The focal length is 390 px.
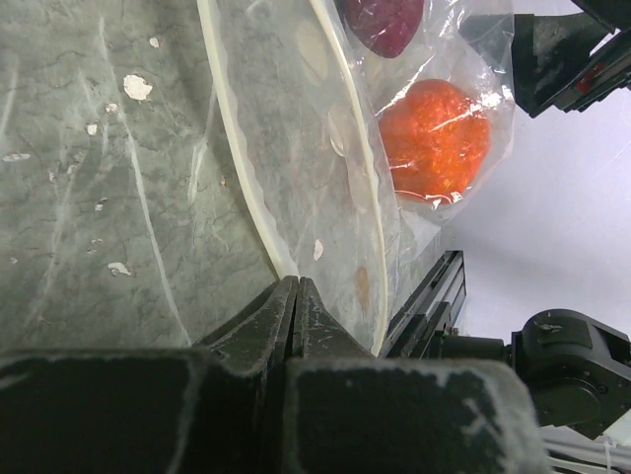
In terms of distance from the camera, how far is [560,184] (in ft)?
1.753

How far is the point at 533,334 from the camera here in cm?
31.2

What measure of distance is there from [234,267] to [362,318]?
4.72 inches

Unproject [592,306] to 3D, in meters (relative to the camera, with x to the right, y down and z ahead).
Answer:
(0.399, 0.096, 0.548)

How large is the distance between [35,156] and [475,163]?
0.766 ft

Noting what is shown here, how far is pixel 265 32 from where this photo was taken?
0.496 feet

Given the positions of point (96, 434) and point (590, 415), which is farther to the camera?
point (590, 415)

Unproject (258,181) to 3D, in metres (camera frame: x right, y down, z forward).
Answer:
(-0.021, -0.022, 0.144)

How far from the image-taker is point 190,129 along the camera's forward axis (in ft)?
0.376

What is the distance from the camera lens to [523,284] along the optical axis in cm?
58.3

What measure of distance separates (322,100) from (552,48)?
181mm

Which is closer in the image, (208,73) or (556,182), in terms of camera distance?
(208,73)

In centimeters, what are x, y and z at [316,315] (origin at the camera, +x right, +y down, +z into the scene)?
(0.1, 2.0, 10.4)

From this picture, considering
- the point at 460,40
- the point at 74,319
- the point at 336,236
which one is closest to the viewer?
the point at 74,319

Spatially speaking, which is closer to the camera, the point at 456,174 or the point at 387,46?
the point at 387,46

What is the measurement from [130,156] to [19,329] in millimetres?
46

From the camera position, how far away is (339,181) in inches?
8.20

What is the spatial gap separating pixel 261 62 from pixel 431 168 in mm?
129

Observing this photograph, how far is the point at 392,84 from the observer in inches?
8.92

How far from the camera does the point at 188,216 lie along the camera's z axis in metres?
0.113

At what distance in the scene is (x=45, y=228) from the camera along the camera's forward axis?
0.078 metres

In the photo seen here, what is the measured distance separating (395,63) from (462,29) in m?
0.047

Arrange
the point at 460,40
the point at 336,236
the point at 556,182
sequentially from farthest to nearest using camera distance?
the point at 556,182 → the point at 460,40 → the point at 336,236
